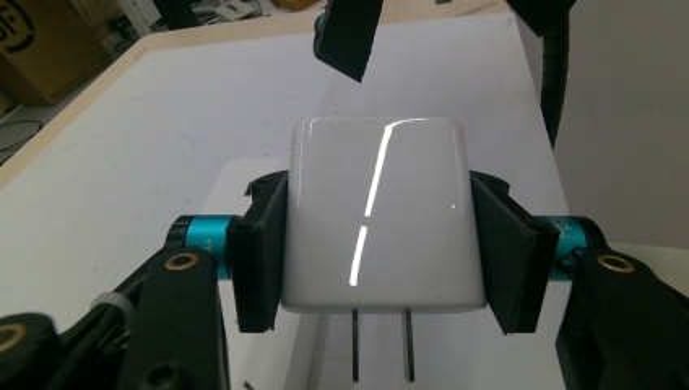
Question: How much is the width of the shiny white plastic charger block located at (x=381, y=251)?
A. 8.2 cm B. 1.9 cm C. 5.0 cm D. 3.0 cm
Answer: C

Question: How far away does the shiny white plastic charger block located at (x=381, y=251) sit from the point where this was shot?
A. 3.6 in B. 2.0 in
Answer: A

